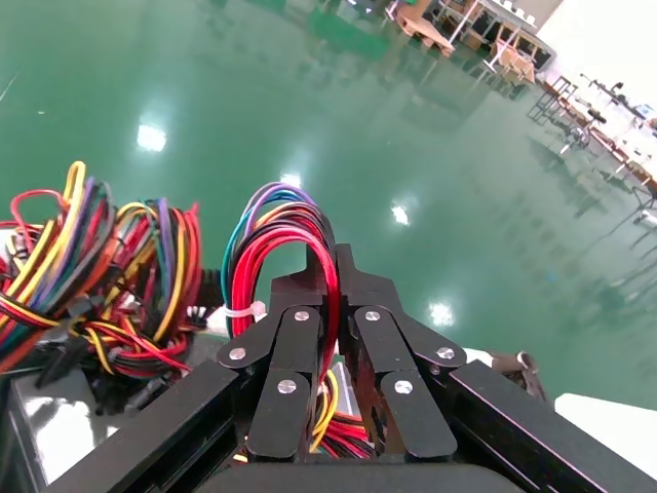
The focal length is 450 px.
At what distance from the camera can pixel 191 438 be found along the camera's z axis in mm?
82

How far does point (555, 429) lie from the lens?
0.266 ft

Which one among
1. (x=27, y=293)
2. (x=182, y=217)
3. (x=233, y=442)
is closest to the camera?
(x=233, y=442)

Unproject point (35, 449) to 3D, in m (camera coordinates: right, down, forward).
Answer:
(-0.129, 0.089, 0.187)

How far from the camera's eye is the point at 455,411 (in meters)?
0.10

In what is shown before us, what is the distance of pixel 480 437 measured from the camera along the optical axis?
91 mm

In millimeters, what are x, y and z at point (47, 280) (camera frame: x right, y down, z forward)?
(-116, 14, 176)

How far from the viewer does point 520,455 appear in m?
0.08

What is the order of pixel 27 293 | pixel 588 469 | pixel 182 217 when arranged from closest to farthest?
pixel 588 469, pixel 27 293, pixel 182 217

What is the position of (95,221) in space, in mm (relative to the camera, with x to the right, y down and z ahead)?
(-100, -11, 187)

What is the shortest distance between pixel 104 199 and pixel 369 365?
151 millimetres

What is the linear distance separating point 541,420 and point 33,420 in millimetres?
210

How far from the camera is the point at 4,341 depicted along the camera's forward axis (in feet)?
0.56

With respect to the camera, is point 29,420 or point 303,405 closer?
point 303,405

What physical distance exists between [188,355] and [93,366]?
44 millimetres

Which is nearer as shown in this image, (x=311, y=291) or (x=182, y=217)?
(x=311, y=291)

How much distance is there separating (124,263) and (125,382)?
0.191ft

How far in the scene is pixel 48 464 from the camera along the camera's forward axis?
7.31 inches

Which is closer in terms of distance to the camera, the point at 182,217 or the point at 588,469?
the point at 588,469

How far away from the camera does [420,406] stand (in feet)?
0.28

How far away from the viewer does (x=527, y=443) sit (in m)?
0.08

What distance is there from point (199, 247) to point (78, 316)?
65 millimetres
